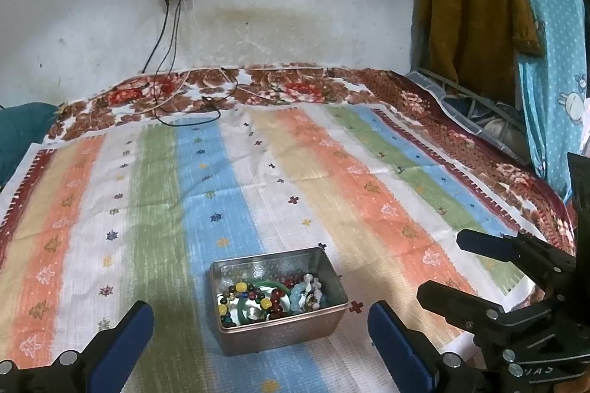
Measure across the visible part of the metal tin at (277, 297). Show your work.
Physical size ≈ 11.1 cm
Endpoints: (271, 253), (284, 345)
Size in the image = sqrt((284 - 271)^2 + (345 - 253)^2) = 93 px
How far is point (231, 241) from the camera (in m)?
0.42
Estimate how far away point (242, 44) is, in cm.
89.0
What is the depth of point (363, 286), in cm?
35.5
